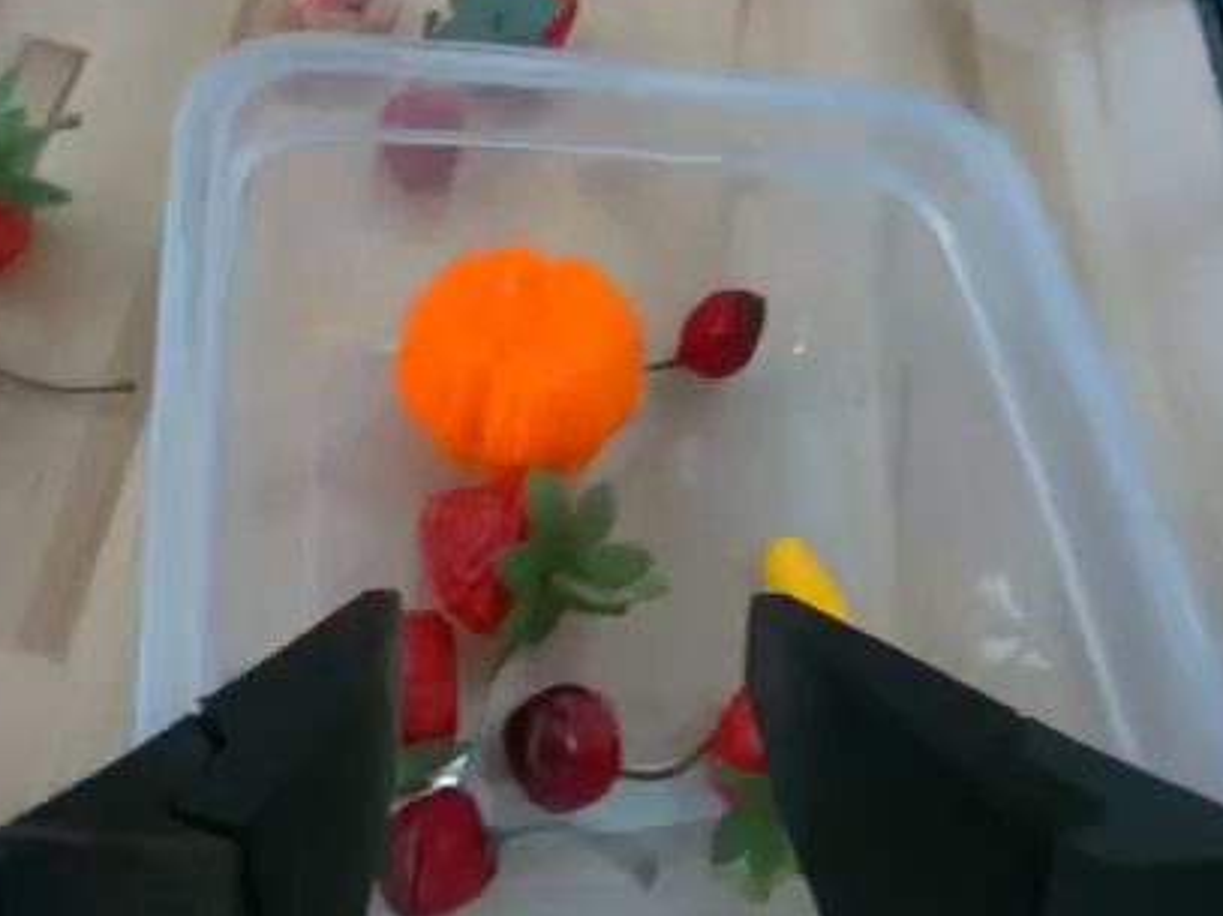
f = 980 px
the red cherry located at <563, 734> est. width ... 2.1 centimeters
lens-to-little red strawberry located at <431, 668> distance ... 17.2 centimeters
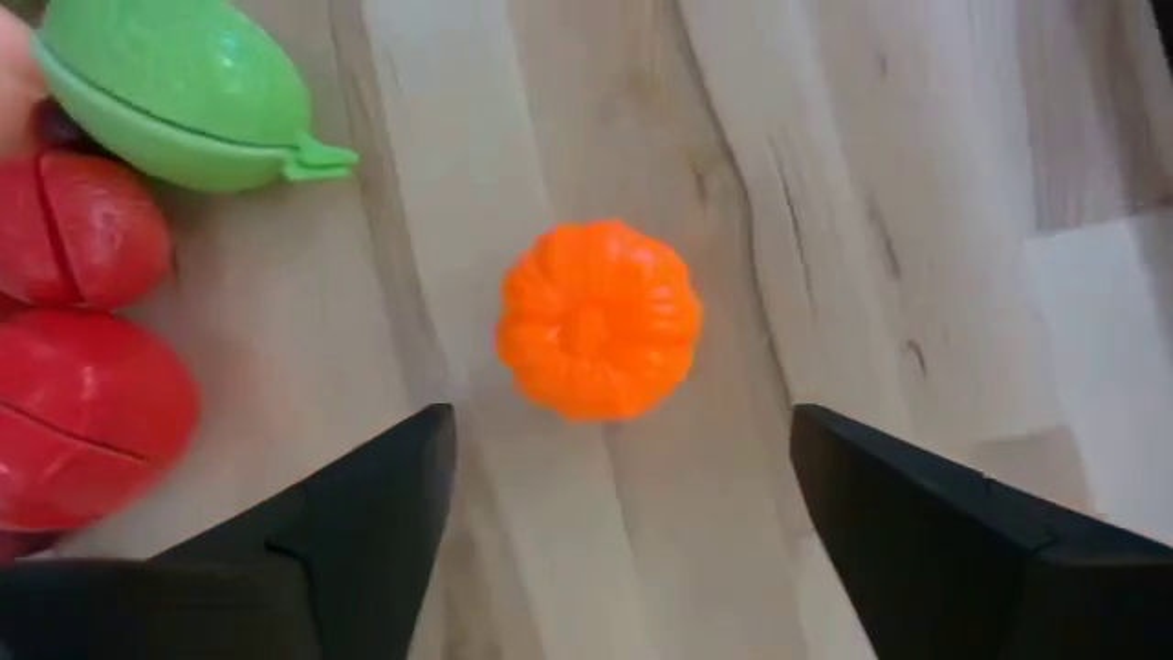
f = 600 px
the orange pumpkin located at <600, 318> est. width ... 5.0 centimeters
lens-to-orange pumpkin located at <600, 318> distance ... 14.4 centimeters
